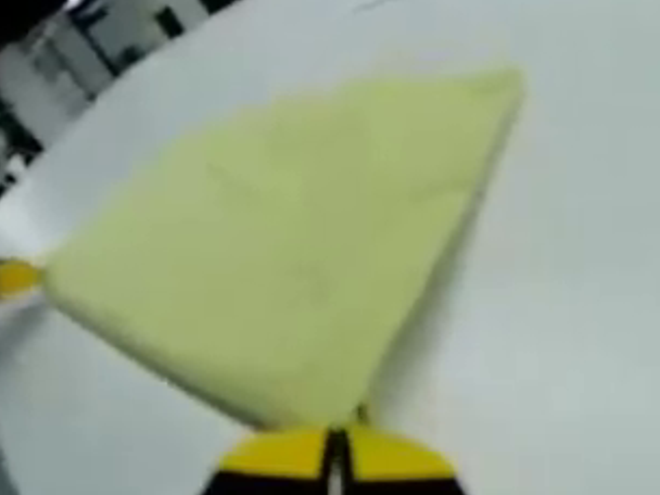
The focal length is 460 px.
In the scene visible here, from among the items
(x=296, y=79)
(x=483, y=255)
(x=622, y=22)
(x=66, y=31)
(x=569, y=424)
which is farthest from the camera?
(x=66, y=31)

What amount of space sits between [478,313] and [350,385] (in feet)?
0.156

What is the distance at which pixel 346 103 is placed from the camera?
303mm

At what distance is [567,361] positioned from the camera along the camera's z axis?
0.384 ft

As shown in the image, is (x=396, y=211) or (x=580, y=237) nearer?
(x=580, y=237)

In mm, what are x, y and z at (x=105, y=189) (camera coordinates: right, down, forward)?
(-268, -65, 495)

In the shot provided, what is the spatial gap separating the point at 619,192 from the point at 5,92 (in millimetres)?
6221

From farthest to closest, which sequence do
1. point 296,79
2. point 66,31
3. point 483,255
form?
point 66,31 → point 296,79 → point 483,255

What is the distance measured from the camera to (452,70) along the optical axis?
10.39 inches

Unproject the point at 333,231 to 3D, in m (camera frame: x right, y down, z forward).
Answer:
(0.002, -0.007, 0.210)

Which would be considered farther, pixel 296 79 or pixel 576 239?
pixel 296 79

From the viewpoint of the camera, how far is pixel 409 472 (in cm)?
9.2

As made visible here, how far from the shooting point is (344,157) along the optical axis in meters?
0.251

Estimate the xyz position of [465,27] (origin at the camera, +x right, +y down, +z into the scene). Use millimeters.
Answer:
(104, -166, 306)

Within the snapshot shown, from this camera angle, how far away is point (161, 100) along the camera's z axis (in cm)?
68.7

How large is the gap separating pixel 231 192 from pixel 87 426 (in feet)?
0.569

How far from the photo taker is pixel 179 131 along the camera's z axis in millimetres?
494

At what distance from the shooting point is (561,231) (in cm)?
14.8

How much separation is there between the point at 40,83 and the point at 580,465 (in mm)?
6266

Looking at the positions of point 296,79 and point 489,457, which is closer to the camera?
point 489,457

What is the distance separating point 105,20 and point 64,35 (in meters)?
0.694

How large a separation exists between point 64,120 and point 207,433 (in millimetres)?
6111

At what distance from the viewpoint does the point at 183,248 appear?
0.275m
